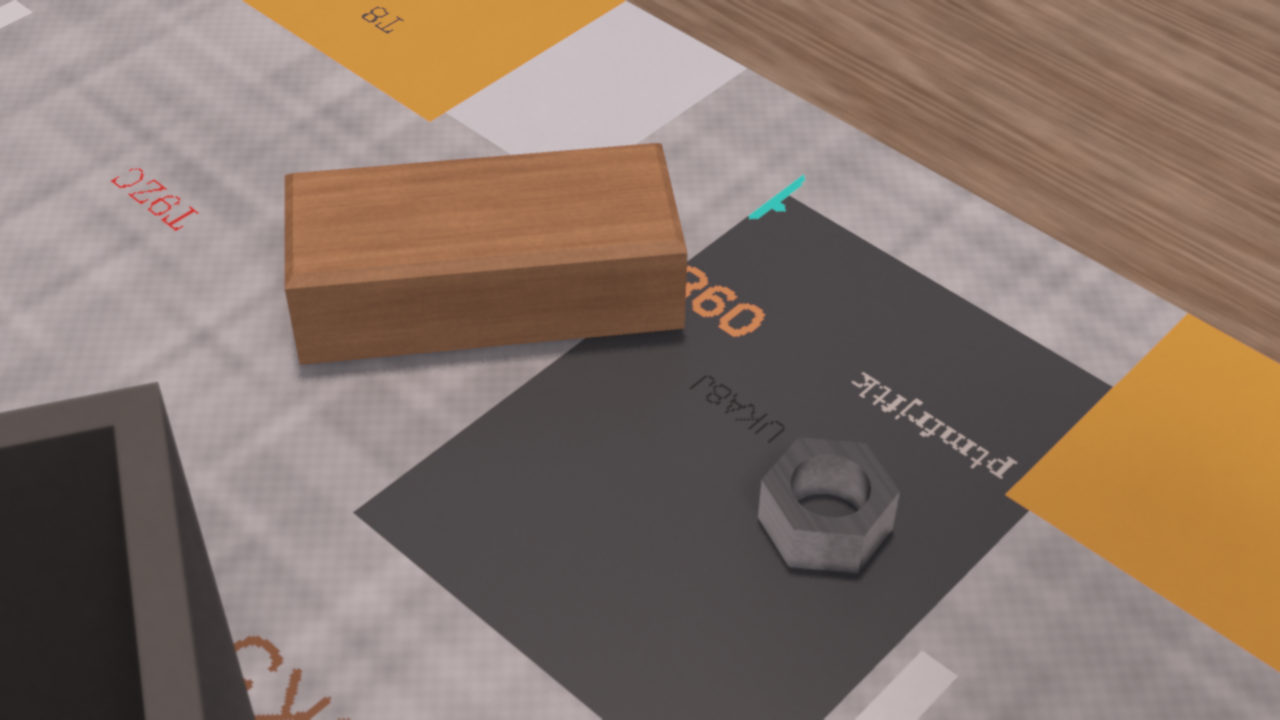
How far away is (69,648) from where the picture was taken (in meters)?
0.17

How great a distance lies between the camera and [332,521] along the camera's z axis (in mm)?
234

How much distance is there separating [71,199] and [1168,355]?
0.18 m

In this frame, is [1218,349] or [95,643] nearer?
[95,643]

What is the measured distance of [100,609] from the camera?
164mm

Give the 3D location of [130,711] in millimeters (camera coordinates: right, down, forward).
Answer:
(-53, 36, 177)

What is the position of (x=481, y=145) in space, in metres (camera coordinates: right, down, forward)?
(-0.027, -0.036, 0.290)

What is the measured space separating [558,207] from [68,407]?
113 millimetres

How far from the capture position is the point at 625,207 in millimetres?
251

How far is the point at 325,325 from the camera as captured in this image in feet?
0.81

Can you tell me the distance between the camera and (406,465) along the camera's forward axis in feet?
0.79

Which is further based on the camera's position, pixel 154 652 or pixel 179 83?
pixel 179 83

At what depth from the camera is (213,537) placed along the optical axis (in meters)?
0.23

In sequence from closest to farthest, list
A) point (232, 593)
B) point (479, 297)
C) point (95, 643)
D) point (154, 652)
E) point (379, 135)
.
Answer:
point (154, 652)
point (95, 643)
point (232, 593)
point (479, 297)
point (379, 135)

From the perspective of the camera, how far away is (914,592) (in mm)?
227

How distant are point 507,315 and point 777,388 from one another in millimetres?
41

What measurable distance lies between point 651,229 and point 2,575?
116 millimetres
